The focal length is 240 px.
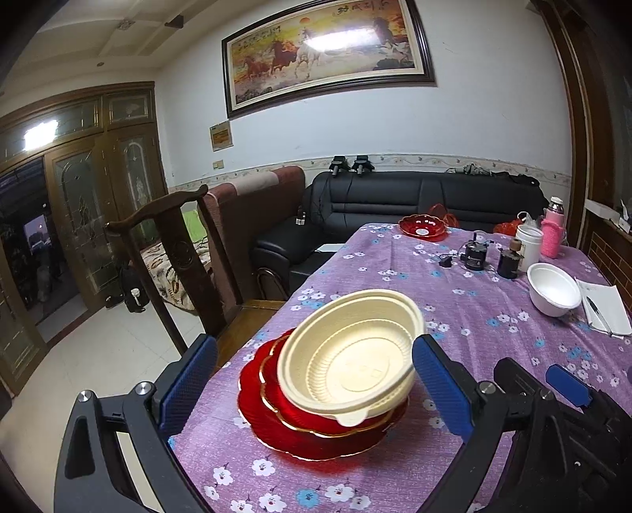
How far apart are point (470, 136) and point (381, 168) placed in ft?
2.540

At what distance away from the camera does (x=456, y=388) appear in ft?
0.227

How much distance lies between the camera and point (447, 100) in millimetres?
1268

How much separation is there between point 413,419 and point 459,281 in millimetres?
361

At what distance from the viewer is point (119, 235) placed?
1.614 ft

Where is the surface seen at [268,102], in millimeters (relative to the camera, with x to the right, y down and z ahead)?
(-424, -1494, 1811)

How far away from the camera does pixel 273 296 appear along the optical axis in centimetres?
160.1

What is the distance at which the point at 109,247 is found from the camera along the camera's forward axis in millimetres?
2089

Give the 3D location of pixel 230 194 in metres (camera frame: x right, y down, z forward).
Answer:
(-0.485, -0.412, 1.291)

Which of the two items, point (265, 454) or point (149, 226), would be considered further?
point (149, 226)

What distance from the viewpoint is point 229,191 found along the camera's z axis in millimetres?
1291

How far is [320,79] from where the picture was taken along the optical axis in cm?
155.2

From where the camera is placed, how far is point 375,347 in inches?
9.59

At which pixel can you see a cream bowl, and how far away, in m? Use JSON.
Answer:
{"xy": [350, 357], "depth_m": 0.249}

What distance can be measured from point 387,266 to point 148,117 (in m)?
3.512

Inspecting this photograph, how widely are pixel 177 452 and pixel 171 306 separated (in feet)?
6.832

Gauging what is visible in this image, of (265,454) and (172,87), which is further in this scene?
(172,87)

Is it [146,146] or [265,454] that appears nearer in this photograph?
[265,454]
